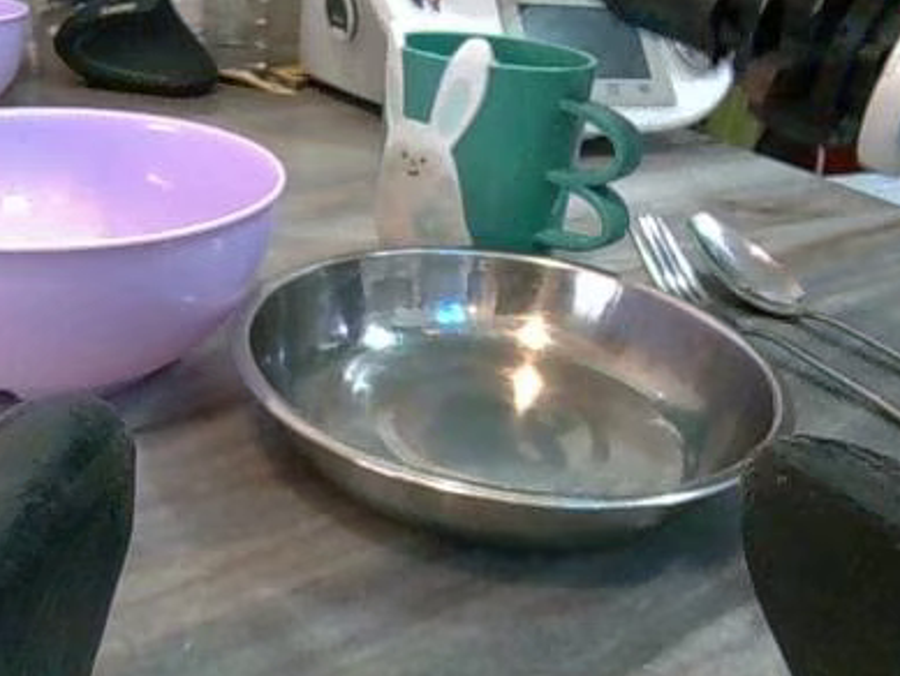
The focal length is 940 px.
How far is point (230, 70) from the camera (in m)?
0.711
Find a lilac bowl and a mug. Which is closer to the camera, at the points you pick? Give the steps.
Lilac bowl: pixel (49, 292), depth ≈ 22.9 cm
Mug: pixel (487, 112), depth ≈ 33.0 cm
Comparison: 22.9 < 33.0
Answer: lilac bowl
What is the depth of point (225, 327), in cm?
31.7
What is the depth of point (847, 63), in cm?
26.7
